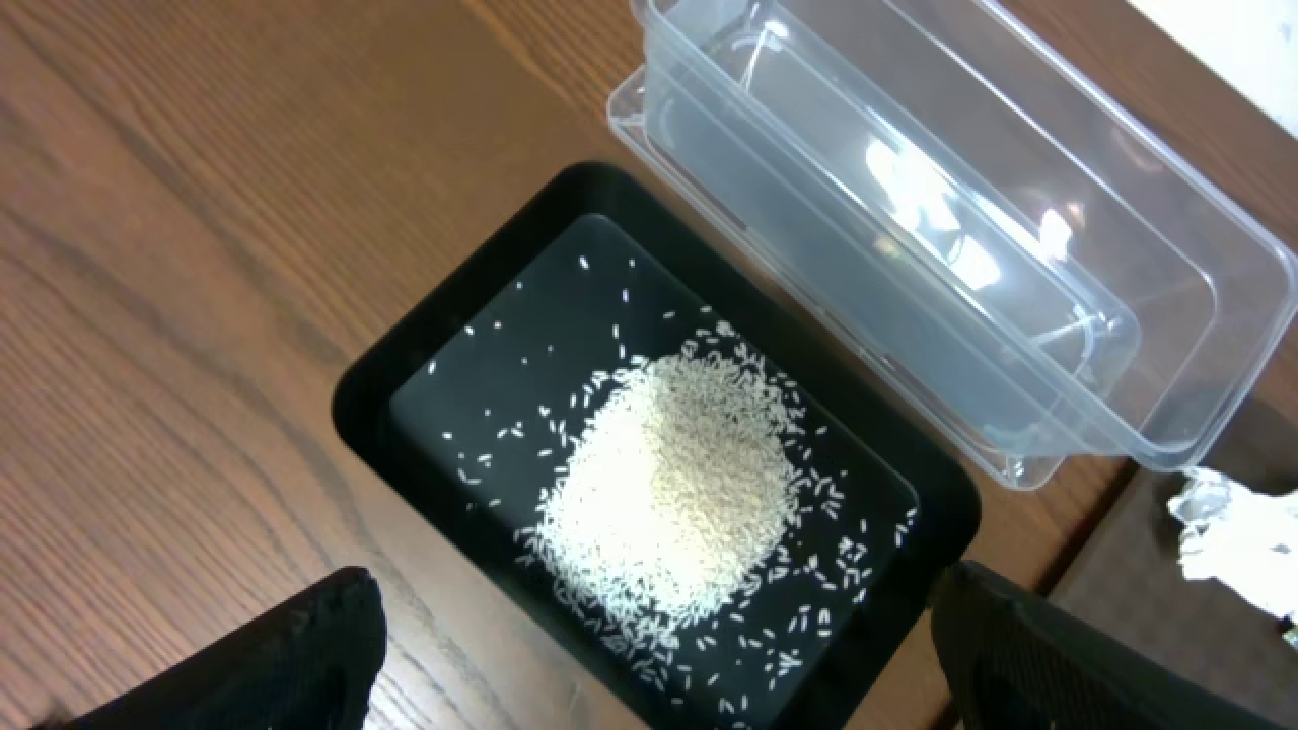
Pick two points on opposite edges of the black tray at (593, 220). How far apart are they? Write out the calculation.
True span ≈ 28.3 cm
Opposite edges: (452, 275), (881, 666)
Span in pixels = √((881 − 452)² + (666 − 275)²) = 580 px
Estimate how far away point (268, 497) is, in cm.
31.8
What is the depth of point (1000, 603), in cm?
7.9
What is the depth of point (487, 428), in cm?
33.5
